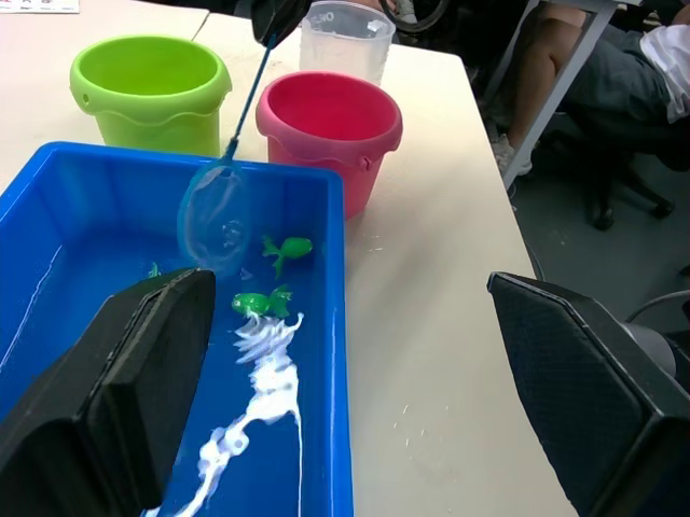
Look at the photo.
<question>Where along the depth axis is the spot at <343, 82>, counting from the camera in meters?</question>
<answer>0.384</answer>
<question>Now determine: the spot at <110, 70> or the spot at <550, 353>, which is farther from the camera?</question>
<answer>spot at <110, 70></answer>
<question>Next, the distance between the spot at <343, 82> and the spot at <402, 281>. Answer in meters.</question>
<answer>0.192</answer>
